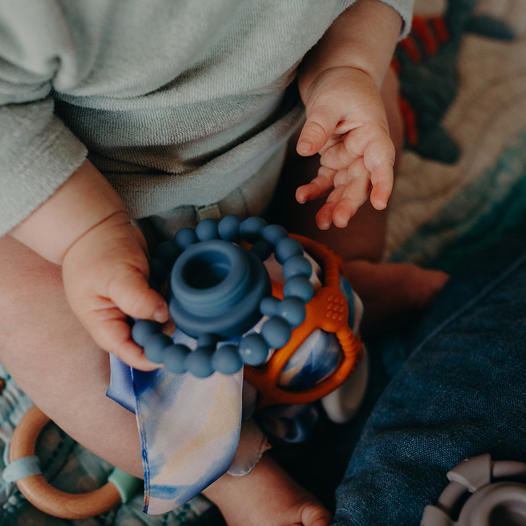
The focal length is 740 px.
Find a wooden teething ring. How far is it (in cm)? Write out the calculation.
Location: (44, 488)
Edges: (13, 433), (90, 516)
Size in the image = √((90 - 13)² + (516 - 433)²) = 113 px
Physical size ≈ 6.5 cm
Distance from the camera = focal length × physical size / size in the image = 740 × 6.5 / 113 = 42.6 cm
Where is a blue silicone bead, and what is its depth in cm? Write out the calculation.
Location: (253, 349)
Edges: (251, 332), (254, 365)
Size in the image = √((254 - 251)² + (365 - 332)²) = 33 px
Physical size ≈ 1.4 cm
Distance from the camera = focal length × physical size / size in the image = 740 × 1.4 / 33 = 31.4 cm
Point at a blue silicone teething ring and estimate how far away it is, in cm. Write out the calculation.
Location: (224, 294)
Edges: (155, 362), (287, 234)
Size in the image = √((287 - 155)² + (362 - 234)²) = 184 px
Physical size ≈ 8.3 cm
Distance from the camera = focal length × physical size / size in the image = 740 × 8.3 / 184 = 33.4 cm
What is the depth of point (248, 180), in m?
0.451
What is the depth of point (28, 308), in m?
0.390
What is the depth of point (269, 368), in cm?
37.3
